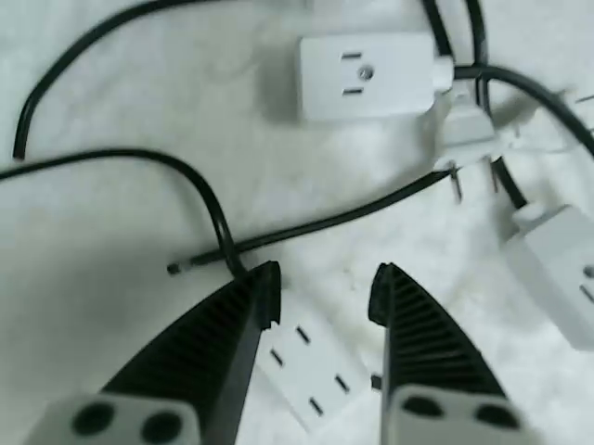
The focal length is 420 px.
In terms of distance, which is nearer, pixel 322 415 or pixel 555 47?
pixel 322 415

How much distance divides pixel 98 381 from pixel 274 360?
0.069m

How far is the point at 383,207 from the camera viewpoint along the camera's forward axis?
166 mm

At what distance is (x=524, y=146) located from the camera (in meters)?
0.164

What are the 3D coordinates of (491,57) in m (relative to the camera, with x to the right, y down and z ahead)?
(0.077, -0.068, 0.174)

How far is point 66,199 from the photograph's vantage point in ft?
0.529

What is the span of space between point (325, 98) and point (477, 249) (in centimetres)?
8.8

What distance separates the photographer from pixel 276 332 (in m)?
0.154

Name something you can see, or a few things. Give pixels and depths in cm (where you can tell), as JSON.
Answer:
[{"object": "worktop", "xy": [94, 241], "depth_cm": 16.2}, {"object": "black cord", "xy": [140, 153]}, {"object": "outlet block", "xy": [311, 380], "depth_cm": 15.5}, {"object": "loose plug", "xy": [464, 139], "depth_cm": 15.4}]

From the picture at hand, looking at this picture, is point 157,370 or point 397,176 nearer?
point 157,370

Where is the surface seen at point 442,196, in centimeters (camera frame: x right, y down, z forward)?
(5.6, -1.1, 17.2)

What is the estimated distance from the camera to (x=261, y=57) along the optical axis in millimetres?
166

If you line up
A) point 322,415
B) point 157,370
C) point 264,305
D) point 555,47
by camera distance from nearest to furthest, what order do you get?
point 157,370
point 264,305
point 322,415
point 555,47

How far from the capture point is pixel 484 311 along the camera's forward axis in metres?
0.173

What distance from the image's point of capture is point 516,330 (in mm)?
174

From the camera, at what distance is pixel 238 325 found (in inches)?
4.10

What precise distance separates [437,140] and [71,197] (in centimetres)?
14.1

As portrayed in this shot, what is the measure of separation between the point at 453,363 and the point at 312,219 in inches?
3.52
